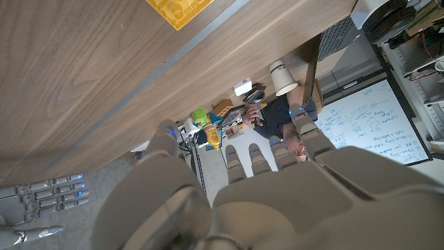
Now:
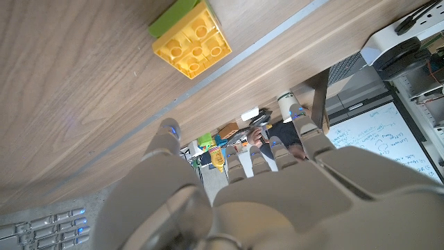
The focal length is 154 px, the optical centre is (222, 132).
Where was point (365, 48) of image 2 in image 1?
[355, 12]
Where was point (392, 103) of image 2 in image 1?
[385, 81]
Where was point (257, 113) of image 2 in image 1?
[250, 88]
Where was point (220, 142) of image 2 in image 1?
[215, 120]
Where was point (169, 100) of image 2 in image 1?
[159, 62]
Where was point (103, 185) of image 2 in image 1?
[101, 162]
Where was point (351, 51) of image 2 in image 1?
[341, 15]
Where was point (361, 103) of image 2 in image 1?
[356, 82]
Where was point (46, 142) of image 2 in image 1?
[40, 104]
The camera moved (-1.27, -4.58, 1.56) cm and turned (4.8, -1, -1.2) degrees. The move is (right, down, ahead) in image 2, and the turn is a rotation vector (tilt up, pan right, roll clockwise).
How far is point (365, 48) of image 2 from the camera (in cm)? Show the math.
Same point in image 1: (355, 12)
Lens distortion: small, but non-square pixels can throw off triangulation
Estimated depth ~ 38.2 cm
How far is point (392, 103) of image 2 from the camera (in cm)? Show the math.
Same point in image 1: (385, 81)
Lens distortion: small
Without the rotation = (385, 81) rotated by (-4.8, 1, 1.2) degrees = (388, 98)
Parallax in y = 98 - 103 = -5 px, too small to triangulate
Estimated depth ~ 153.9 cm
